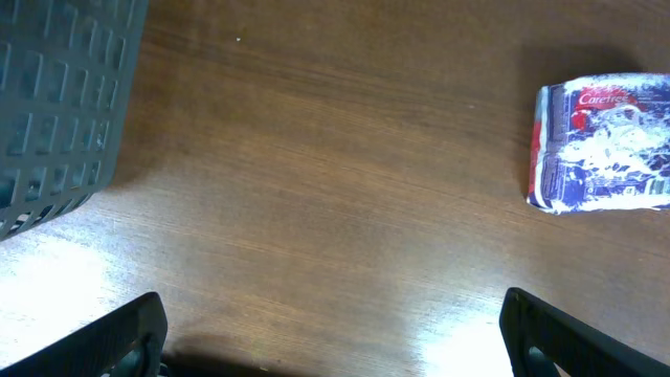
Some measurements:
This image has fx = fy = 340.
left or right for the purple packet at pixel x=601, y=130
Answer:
right
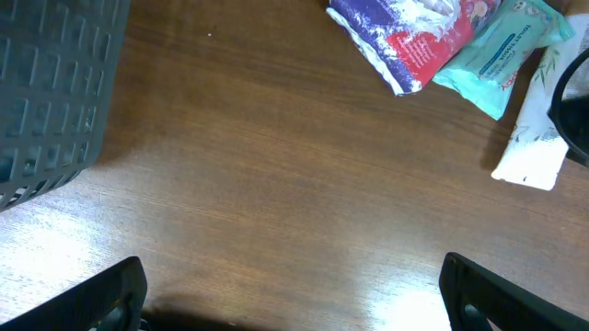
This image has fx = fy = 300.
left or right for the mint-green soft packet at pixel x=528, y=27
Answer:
right
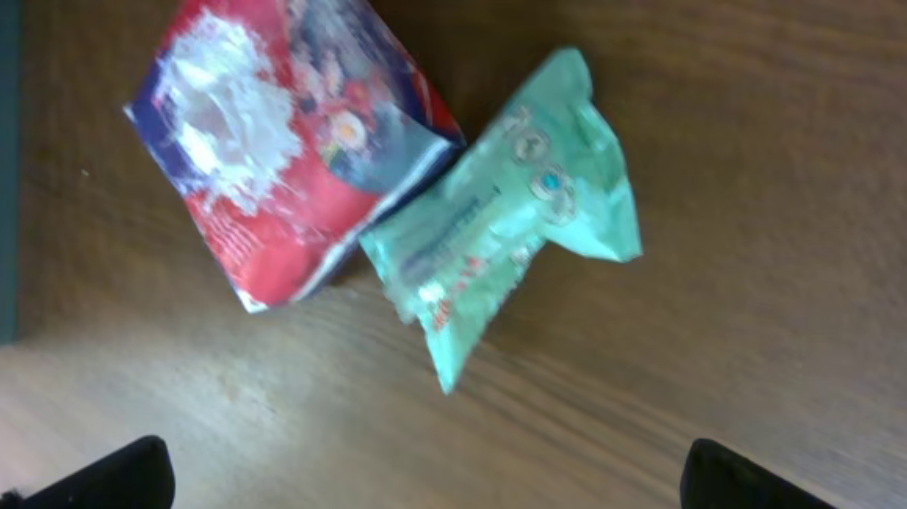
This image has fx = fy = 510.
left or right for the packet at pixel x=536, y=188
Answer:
right
